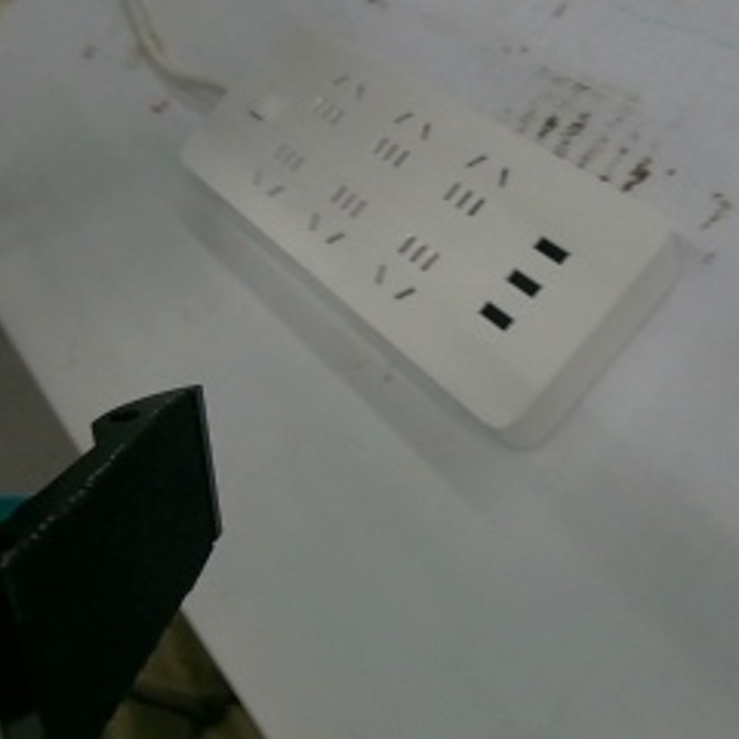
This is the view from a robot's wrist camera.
**open gripper how much for the power strip?
1: 8.4 cm
2: 4.3 cm**
1

**what depth is the power strip at
1: 47.8 cm
2: 22.4 cm**
2

